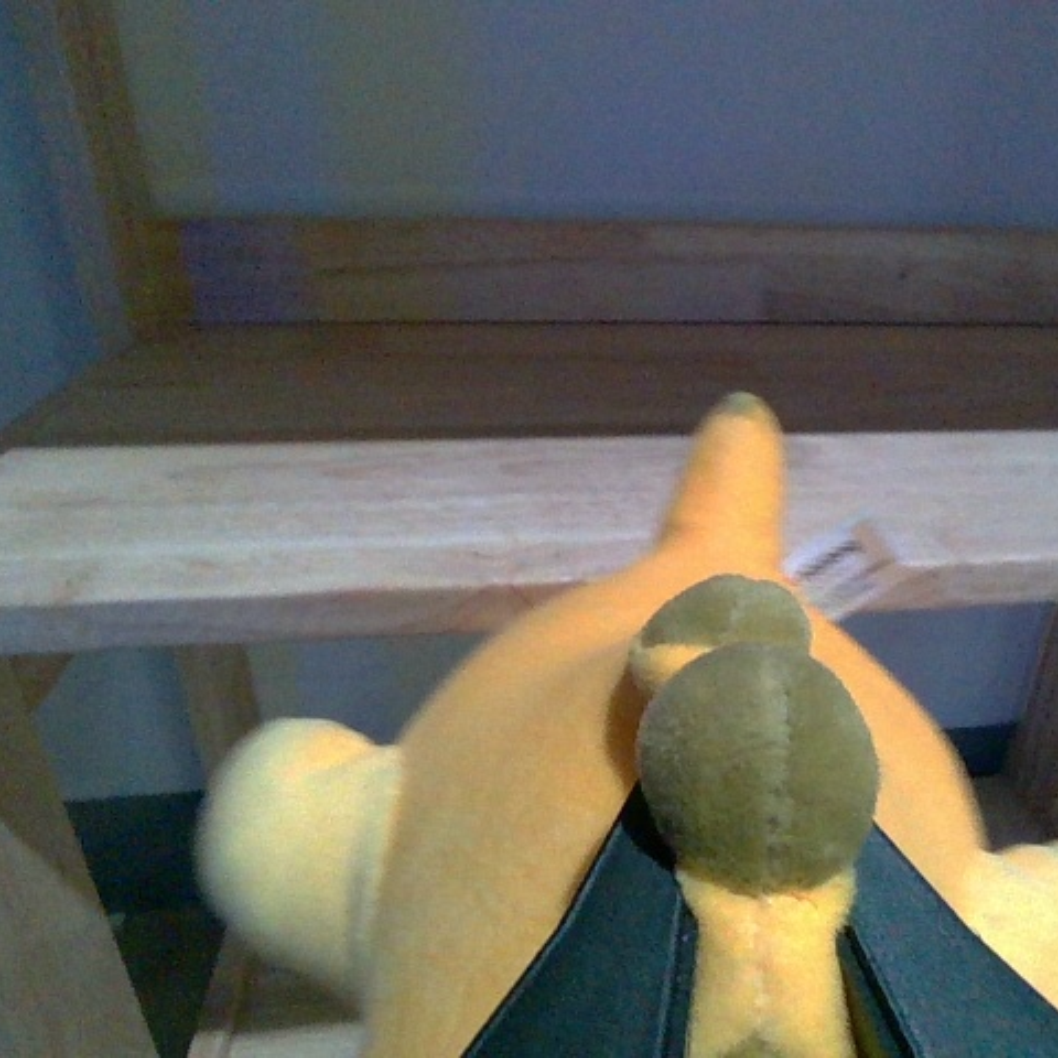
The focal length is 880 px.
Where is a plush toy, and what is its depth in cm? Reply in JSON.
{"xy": [406, 871], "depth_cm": 12.3}
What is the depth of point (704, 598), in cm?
9.5
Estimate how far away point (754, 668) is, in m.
0.074
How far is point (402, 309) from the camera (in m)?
0.505
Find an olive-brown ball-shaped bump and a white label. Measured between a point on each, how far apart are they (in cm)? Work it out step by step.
Olive-brown ball-shaped bump: pixel (759, 765), depth ≈ 6.8 cm
White label: pixel (836, 567), depth ≈ 27.3 cm
Difference in the image plane ≈ 5.1 cm
Depth difference = 27.3 − 6.8 = 20.5 cm
Straight-line distance = √(difference in the image plane² + depth difference²) = √(5.1² + 20.5²) = 21.1 cm
